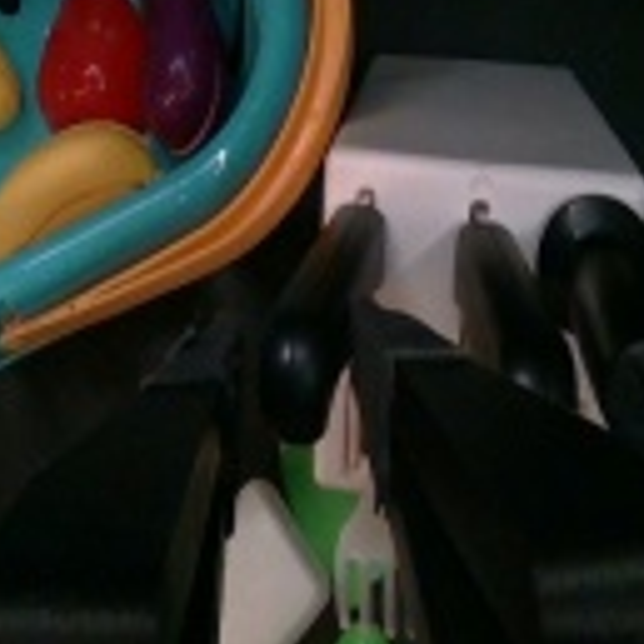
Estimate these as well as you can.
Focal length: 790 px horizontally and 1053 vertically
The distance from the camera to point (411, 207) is 169 mm.
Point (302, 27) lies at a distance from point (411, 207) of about 40 mm.
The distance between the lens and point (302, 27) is 175 mm.
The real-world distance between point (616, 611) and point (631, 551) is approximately 5 mm.
